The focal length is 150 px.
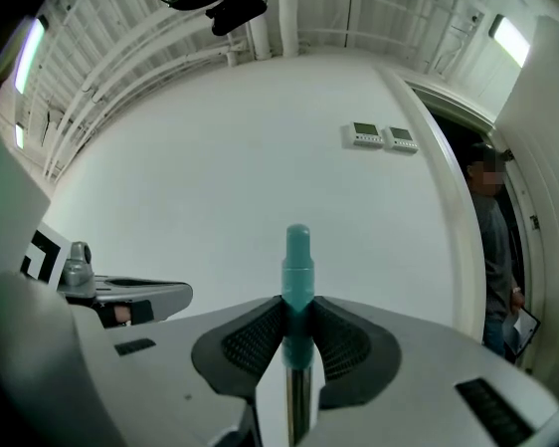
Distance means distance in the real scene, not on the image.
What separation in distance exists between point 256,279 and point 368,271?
0.689 feet

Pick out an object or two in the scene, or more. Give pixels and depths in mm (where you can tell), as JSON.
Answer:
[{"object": "teal grip", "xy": [297, 269], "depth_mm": 100}, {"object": "person", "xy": [494, 255]}]

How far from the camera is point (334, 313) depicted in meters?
0.07

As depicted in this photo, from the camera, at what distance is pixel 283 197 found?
310 millimetres

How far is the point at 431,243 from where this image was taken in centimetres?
23.2

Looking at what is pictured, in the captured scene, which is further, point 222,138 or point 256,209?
point 222,138

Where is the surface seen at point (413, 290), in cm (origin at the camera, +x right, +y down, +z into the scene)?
(25.9, 13.7, 21.8)

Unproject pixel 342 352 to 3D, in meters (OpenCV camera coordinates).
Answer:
(0.031, 0.068, 0.061)

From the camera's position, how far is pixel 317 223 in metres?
0.28

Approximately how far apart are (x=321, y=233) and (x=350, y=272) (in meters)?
0.09

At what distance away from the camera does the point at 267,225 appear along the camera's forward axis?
0.30 m

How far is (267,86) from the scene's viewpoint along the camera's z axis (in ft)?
1.47

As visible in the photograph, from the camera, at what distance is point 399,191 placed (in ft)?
0.90

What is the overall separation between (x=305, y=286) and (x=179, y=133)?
0.62 m

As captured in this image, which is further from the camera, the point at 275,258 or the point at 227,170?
the point at 227,170

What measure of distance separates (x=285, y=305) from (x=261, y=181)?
277 millimetres

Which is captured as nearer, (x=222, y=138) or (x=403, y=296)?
(x=403, y=296)

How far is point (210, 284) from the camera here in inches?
11.12
